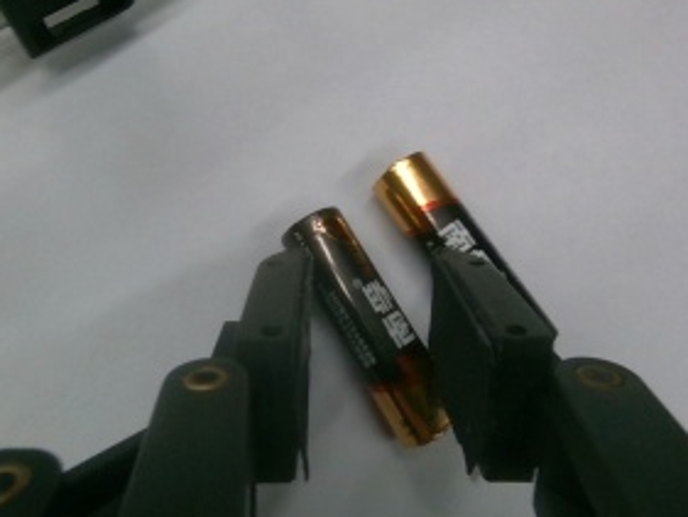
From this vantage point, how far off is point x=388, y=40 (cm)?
14.2
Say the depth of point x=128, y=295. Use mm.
110
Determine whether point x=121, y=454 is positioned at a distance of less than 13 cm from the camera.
yes
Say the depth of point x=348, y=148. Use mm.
131
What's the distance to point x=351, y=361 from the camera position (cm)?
11.6
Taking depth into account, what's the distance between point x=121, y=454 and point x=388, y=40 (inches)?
4.7
